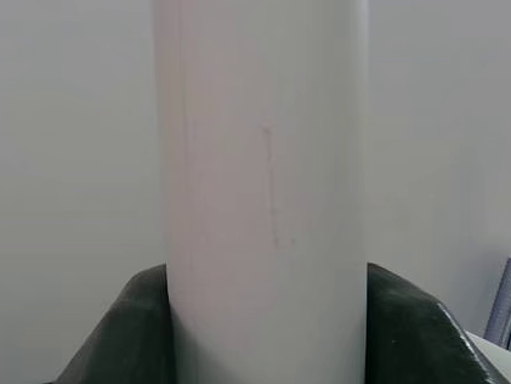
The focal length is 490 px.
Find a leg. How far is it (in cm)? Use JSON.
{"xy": [267, 265], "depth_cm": 6.8}
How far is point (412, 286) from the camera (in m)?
0.077
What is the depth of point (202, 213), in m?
0.069
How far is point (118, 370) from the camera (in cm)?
6.2
